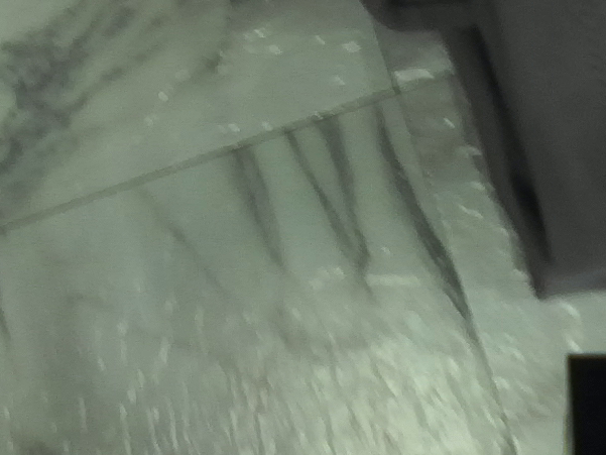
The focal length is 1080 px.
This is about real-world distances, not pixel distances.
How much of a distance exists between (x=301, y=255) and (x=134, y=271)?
0.049 metres

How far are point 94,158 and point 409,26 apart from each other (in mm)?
100

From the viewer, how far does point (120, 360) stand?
32.1 cm

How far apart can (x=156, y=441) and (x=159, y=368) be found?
21mm

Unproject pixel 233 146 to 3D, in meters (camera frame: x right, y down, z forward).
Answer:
(-0.017, -0.021, 0.302)

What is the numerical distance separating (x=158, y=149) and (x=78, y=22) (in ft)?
0.131

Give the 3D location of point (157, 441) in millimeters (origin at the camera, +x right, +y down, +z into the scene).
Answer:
(-40, 60, 319)

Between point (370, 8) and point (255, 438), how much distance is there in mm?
120

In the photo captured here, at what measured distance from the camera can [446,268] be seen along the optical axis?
282mm

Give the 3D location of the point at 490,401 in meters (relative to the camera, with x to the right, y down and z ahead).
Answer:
(0.048, 0.045, 0.280)

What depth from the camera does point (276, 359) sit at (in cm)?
30.2

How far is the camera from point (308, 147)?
294mm

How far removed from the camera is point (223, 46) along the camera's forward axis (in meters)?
0.301

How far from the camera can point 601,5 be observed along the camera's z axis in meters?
0.234

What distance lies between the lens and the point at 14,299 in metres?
0.332

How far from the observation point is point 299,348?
29.9 cm

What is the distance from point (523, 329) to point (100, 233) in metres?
0.121

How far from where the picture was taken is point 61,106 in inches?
12.62
